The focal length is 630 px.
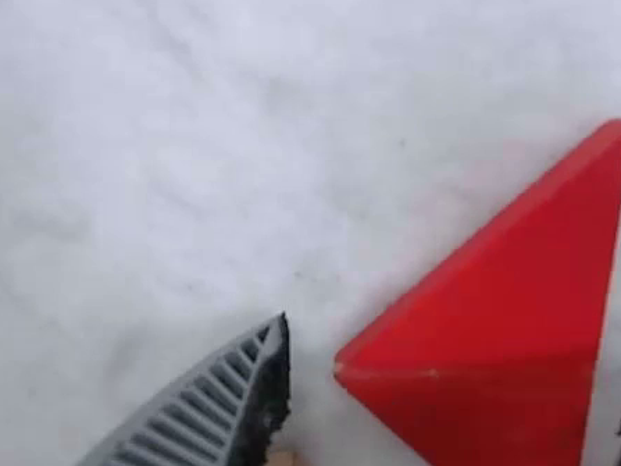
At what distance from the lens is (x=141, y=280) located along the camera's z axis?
0.394 feet

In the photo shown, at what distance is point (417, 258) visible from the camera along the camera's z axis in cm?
11.6

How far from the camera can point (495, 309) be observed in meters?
0.12

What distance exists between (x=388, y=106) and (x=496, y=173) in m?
0.02

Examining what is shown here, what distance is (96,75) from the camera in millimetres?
105

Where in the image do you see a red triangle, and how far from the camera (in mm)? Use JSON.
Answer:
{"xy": [504, 352], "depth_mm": 118}

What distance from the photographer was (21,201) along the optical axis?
4.50 inches

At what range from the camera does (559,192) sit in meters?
0.11

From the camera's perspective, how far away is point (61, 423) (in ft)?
0.44

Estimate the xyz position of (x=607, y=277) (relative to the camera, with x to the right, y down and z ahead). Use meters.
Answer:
(0.052, 0.008, 0.112)

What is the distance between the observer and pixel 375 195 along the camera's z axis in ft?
0.36

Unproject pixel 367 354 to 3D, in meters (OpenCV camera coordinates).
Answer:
(0.011, 0.023, 0.120)

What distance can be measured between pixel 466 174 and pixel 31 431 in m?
0.10

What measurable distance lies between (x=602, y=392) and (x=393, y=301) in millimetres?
45

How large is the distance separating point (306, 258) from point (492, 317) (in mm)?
36
